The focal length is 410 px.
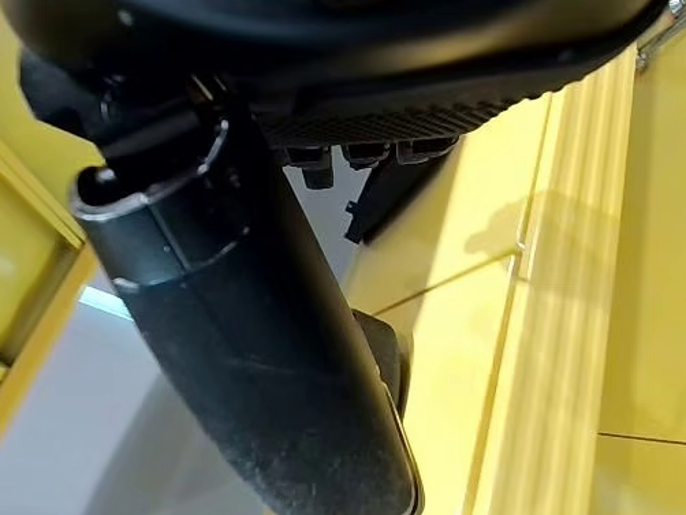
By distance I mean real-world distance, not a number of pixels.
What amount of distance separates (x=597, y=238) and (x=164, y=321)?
0.21 meters

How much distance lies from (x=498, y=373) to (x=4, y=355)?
1.798 ft

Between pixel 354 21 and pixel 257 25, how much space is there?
0.034ft

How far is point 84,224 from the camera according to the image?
4.7cm

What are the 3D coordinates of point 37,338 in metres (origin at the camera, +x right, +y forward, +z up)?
(-0.372, 0.477, -0.098)

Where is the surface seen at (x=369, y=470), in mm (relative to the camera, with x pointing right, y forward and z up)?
(4, 71, -36)

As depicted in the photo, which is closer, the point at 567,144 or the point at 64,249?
the point at 567,144

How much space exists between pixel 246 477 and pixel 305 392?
0.02 m

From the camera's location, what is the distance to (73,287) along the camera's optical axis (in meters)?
0.50

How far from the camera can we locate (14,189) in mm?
400

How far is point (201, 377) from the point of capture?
0.186 feet

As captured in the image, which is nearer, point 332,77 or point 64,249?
point 332,77

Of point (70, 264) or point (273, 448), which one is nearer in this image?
point (273, 448)

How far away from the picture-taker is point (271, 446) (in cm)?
6.4

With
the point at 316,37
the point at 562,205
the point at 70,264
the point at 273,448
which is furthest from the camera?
the point at 70,264

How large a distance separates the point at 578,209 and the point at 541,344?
73 mm

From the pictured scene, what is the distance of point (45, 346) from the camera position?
0.48 m

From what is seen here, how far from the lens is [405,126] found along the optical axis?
0.07m

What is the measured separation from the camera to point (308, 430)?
0.06m

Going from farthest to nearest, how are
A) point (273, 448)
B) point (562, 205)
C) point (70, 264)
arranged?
point (70, 264) > point (562, 205) > point (273, 448)

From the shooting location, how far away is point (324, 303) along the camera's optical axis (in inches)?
2.38

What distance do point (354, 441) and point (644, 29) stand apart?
0.07 m

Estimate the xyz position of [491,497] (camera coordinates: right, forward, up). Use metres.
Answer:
(0.056, 0.160, -0.091)
